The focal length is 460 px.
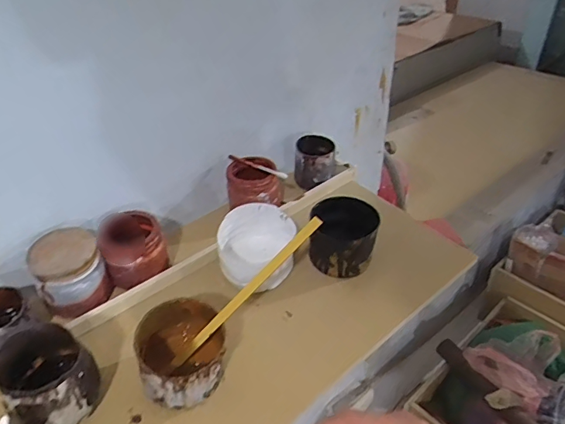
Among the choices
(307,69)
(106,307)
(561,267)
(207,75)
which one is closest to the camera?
(106,307)

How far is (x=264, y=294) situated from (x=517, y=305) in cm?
107.4

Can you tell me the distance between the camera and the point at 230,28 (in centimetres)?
47.4

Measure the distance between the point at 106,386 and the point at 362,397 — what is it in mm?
830

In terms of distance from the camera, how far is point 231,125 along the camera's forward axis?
1.675 ft

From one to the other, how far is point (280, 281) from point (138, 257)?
13.2 centimetres

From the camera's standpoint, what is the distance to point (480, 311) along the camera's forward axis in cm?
133.9

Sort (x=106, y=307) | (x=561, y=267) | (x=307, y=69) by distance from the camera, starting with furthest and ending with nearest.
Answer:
(x=561, y=267)
(x=307, y=69)
(x=106, y=307)

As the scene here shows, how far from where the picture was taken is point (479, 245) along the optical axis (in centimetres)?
129.4

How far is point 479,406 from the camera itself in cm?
103.3

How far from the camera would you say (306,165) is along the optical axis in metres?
0.528

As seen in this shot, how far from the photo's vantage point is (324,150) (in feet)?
1.801

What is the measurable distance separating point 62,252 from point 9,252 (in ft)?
0.175

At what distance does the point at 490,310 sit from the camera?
132.1cm

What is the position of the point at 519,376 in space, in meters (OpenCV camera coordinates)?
(0.487, 0.339, 0.947)

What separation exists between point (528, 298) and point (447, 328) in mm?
235

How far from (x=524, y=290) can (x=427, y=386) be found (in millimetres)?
394

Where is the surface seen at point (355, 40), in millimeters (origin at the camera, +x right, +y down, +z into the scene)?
(92, -216, 577)

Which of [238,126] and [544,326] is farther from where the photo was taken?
[544,326]

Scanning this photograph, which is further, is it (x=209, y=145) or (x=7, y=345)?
(x=209, y=145)

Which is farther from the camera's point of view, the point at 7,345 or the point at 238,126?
the point at 238,126

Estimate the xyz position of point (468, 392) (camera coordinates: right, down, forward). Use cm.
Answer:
(42.7, 41.4, 105.6)

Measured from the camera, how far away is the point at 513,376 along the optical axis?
95.3 cm
